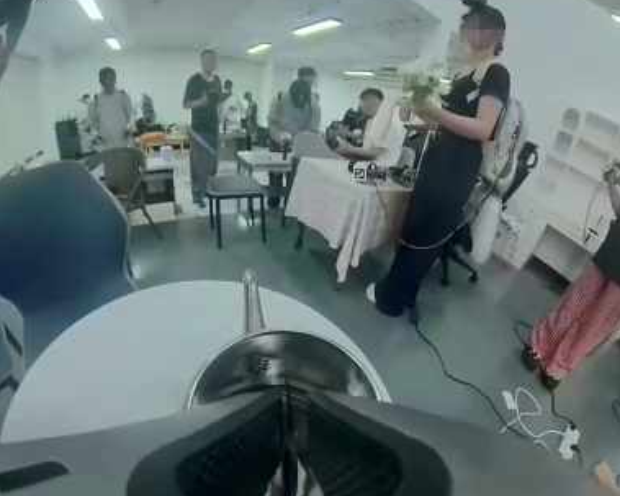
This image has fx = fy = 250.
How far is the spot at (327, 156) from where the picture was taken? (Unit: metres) 2.186
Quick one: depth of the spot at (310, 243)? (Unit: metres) 2.243
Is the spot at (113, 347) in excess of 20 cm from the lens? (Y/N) Y
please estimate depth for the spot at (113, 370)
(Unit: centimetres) 27.6
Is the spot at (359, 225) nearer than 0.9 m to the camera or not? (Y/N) N
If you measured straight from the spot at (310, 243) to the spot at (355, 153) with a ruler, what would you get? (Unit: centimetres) 106.8
